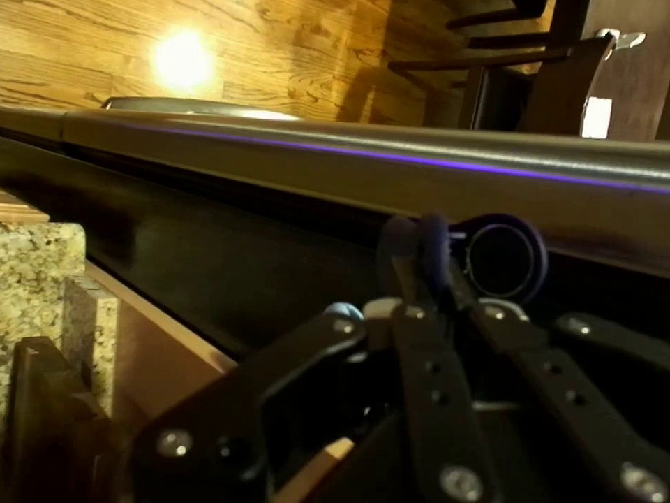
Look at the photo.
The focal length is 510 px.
From the camera, how far is the surface at (72, 383) in centimetres? Leave out the unit. -> 43
does the surface at (656, 107) sit further than 80 cm away from the lens -> Yep
Camera distance of the surface at (94, 93) in centimetres? Leave out the unit. -> 146
closer to camera: the surface at (583, 453) or the surface at (661, 73)? -> surface at (583, 453)
Is the surface at (566, 22) more remote from the camera than the surface at (638, 198)? -> Yep
